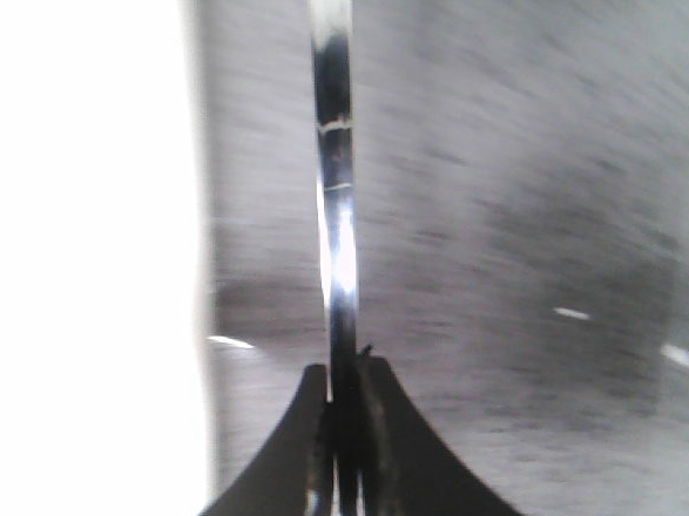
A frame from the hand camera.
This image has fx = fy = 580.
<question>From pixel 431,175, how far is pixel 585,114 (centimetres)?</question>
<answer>Approximately 4 centimetres.</answer>
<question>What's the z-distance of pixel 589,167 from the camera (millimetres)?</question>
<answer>About 148 millimetres.</answer>
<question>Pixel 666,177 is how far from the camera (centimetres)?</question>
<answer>About 15 centimetres from the camera.</answer>
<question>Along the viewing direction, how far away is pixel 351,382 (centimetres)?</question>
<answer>Estimated at 10 centimetres.</answer>
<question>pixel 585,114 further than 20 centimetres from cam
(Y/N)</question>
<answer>N</answer>
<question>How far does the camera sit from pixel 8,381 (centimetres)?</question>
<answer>Roughly 16 centimetres.</answer>
